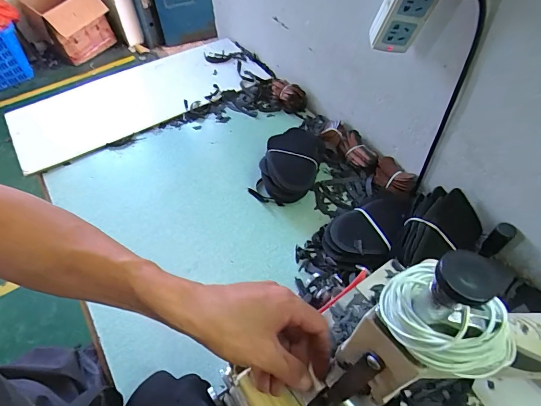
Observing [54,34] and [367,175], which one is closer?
[367,175]

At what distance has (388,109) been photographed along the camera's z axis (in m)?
0.597

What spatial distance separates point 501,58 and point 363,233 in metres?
0.277

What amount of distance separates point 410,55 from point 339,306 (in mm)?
361

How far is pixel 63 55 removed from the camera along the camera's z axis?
206.8 cm

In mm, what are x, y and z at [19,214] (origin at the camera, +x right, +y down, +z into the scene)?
(-204, 9, 281)

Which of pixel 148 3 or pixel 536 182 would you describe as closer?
pixel 536 182

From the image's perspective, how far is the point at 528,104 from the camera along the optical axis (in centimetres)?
41.3

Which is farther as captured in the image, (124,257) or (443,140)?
(443,140)

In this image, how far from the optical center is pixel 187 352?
0.464 meters

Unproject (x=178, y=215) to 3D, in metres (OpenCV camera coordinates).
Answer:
(-0.158, 0.021, 0.598)

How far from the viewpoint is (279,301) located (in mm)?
288

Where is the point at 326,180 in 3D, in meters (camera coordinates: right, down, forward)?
(0.102, -0.041, 0.645)

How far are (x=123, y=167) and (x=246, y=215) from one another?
0.851ft

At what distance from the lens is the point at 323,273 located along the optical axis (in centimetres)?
52.7

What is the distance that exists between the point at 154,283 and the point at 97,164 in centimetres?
47.2

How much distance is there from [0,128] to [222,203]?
203.7cm

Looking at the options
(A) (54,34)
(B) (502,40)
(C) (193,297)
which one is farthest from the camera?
(A) (54,34)

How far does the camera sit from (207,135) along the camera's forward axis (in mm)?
715

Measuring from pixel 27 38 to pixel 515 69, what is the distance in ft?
8.287

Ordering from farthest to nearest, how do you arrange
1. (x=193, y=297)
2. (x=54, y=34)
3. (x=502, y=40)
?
(x=54, y=34) > (x=502, y=40) > (x=193, y=297)

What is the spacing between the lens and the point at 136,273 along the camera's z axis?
10.87 inches

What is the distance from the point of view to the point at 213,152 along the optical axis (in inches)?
27.32
